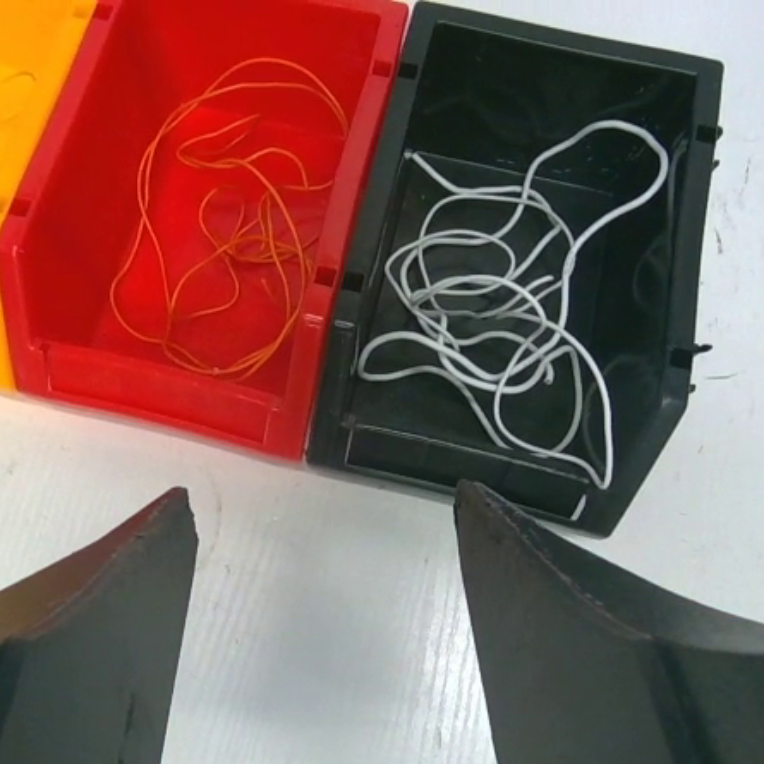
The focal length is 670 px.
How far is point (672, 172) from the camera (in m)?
0.249
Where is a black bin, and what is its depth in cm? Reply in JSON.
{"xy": [491, 90], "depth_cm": 27.8}
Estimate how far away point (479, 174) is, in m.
0.318
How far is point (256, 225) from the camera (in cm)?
31.6
